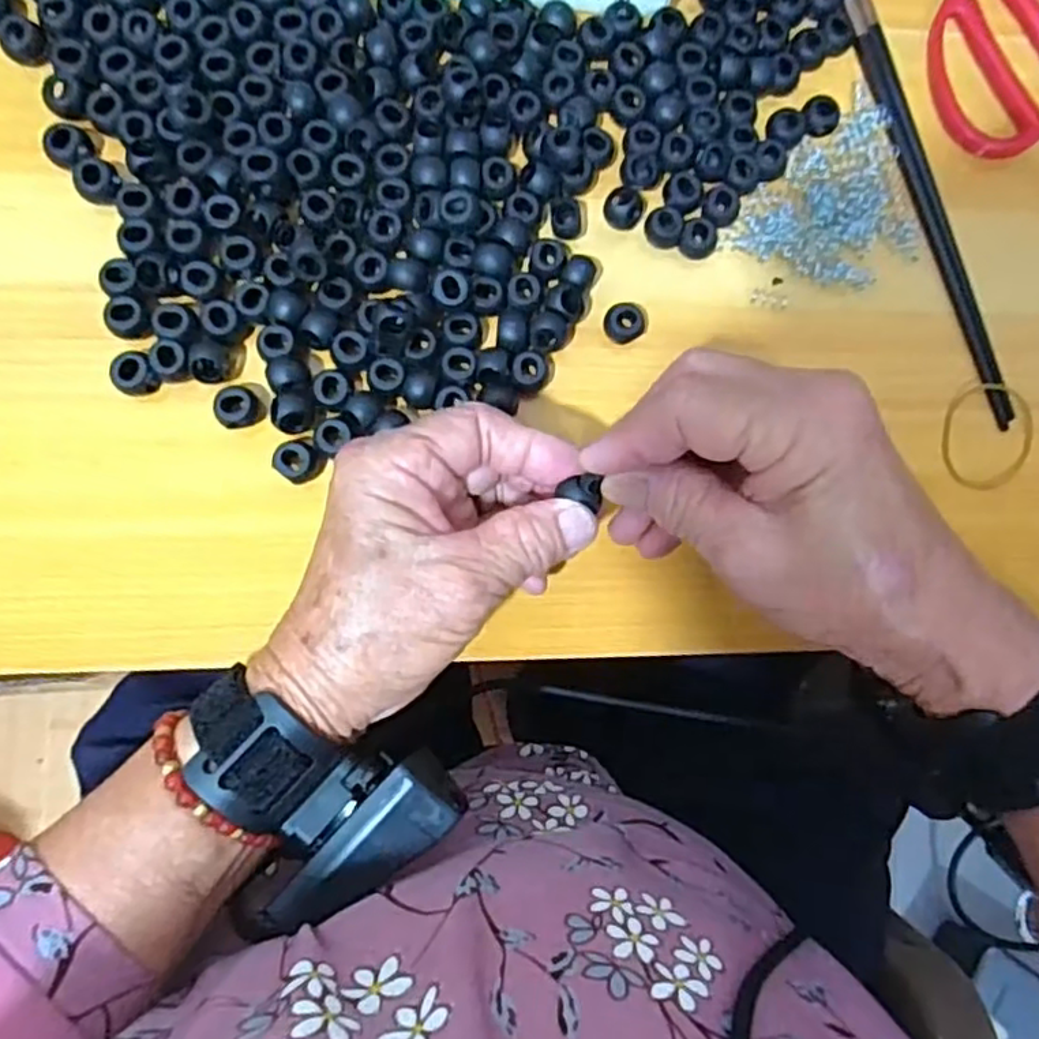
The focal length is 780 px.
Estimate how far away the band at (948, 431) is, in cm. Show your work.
Endpoints: (987, 383), (987, 491)
Actual size ~ 5.0 cm
Size in pixels = 491 - 383 = 108 px
Depth = focal length * actual size / size in pixels = 780 * 5.0 / 108 = 36.1 cm
